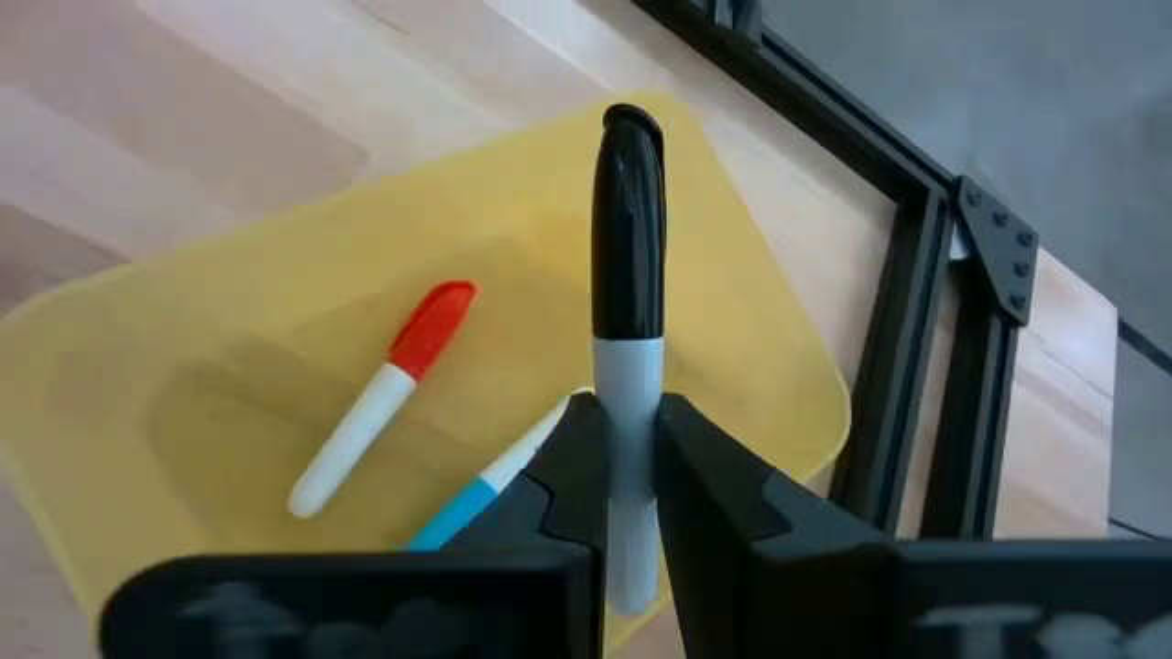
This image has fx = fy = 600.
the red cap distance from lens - 0.197 m
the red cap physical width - 0.016 m
